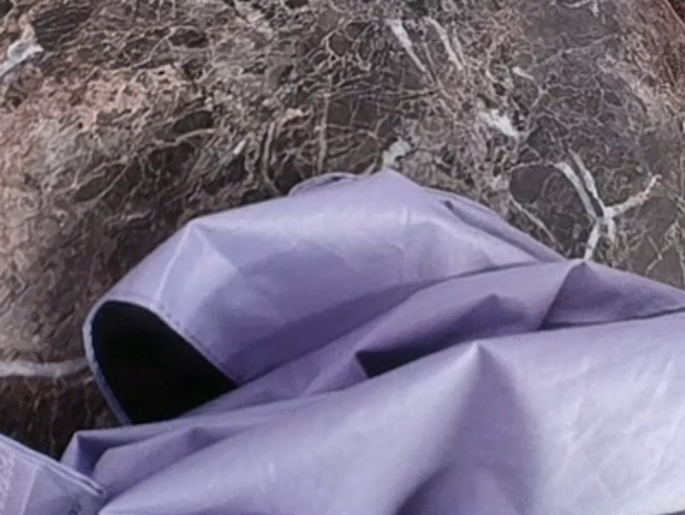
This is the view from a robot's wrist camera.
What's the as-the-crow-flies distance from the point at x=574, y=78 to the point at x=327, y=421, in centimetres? Approximately 19.1 centimetres
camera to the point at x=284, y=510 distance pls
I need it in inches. Approximately 2.9 inches
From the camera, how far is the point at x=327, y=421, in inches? Approximately 2.9 inches
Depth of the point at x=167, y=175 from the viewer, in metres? Approximately 0.136 metres
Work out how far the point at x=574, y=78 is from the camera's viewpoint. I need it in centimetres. Approximately 21.4 centimetres
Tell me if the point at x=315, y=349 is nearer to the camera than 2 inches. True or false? False
